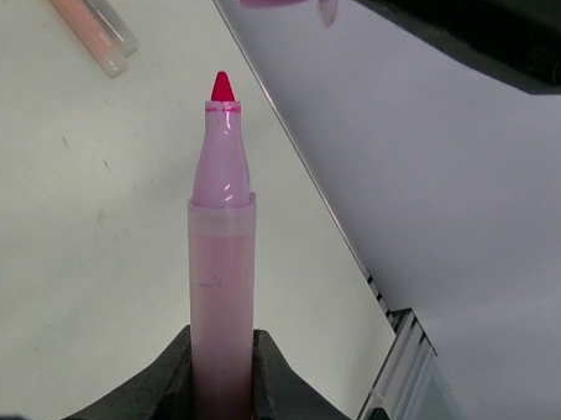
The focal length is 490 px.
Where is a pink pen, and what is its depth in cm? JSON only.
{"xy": [223, 200], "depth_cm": 9.7}
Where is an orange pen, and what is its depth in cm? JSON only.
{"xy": [105, 50], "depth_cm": 41.0}
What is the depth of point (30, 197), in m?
0.34
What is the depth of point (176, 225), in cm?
43.3
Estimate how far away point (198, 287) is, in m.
0.10
